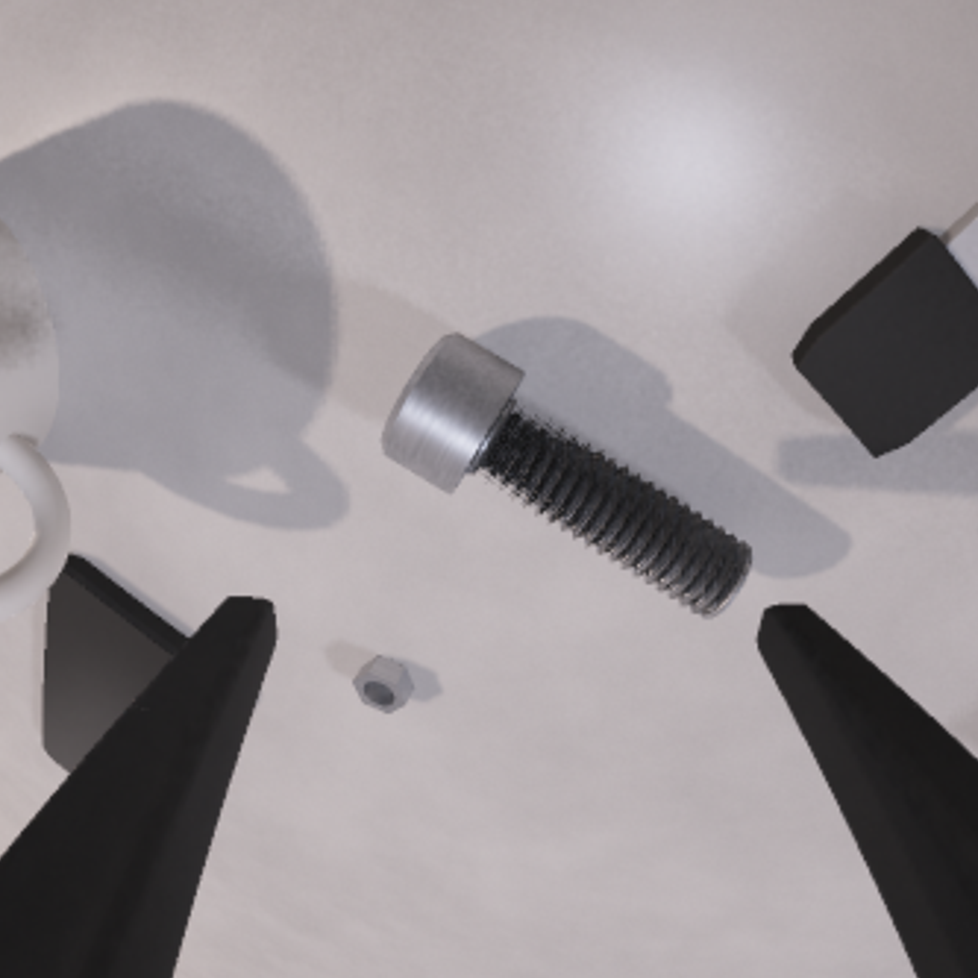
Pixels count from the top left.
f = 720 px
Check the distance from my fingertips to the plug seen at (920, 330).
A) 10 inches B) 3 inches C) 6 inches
B)
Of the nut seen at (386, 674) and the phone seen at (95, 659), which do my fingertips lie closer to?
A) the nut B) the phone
A)
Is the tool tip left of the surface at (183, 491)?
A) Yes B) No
B)
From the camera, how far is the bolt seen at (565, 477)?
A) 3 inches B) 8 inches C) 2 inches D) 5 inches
D)
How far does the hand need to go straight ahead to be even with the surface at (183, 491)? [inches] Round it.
3 inches
